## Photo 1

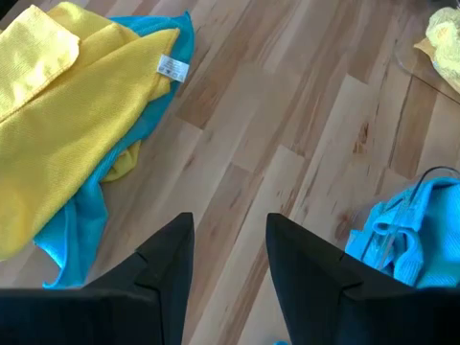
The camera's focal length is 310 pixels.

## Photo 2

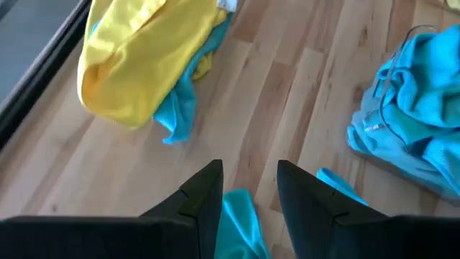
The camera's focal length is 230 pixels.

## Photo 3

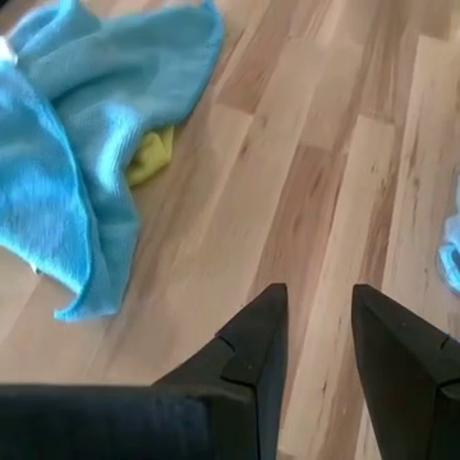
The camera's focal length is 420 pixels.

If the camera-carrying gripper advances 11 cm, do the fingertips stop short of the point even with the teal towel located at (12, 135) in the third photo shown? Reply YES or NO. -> YES
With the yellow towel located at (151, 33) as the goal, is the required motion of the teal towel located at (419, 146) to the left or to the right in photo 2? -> left
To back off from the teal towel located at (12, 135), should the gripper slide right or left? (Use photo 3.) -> right
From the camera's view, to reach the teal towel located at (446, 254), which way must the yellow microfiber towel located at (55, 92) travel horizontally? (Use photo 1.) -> right
